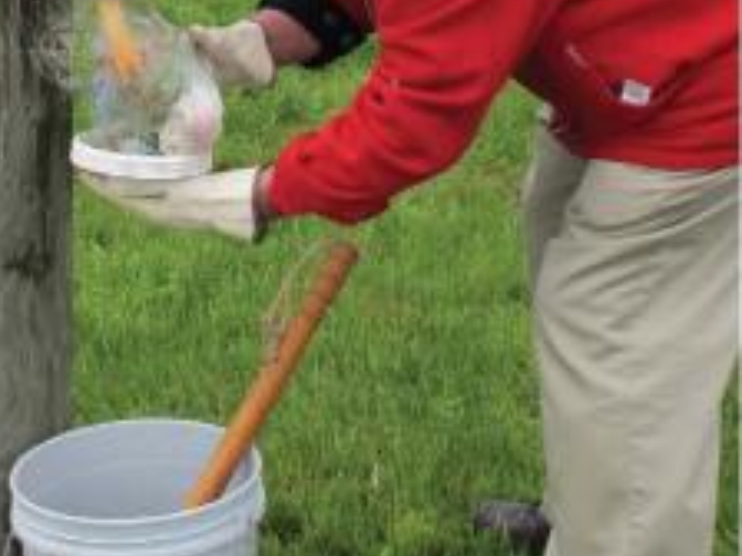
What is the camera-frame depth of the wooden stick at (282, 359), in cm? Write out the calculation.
Edges: (348, 242), (198, 507)
Real span across the view ≈ 45.7 cm
Span in the image = √((348 − 198)² + (507 − 242)²) = 305 px
Focal length ≈ 2200 px
Depth = focal length × real span / span in the image = 2200 × 45.7 / 305 = 329.6 cm
